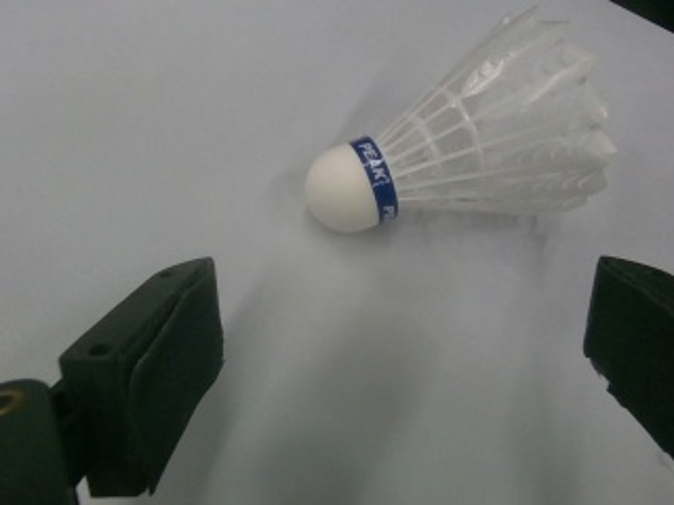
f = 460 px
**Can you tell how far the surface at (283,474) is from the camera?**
Estimated at 4.3 inches.

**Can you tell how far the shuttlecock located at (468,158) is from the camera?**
Estimated at 4.9 inches.

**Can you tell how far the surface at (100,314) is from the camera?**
Estimated at 4.7 inches.

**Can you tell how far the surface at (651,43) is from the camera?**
Estimated at 9.5 inches.

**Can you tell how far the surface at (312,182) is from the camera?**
Estimated at 5.2 inches.

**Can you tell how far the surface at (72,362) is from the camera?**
Estimated at 2.5 inches.

